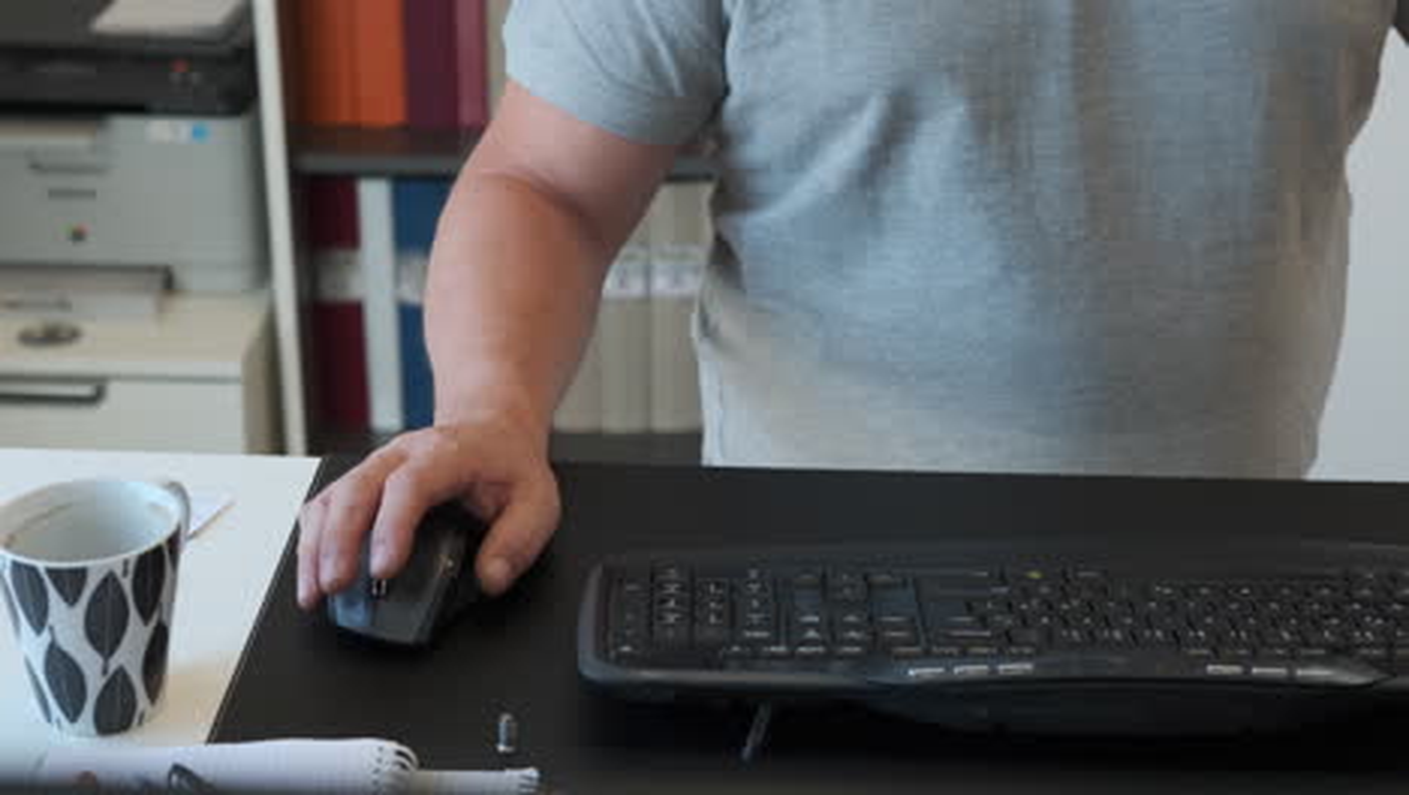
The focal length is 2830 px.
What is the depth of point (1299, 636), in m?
1.741
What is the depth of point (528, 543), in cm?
184.8
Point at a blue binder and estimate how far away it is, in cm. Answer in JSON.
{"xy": [410, 290], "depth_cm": 343.2}
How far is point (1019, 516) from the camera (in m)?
1.929
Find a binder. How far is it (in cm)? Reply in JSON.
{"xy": [338, 305], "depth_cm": 347.4}
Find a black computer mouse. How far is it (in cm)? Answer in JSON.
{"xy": [416, 585], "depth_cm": 179.5}
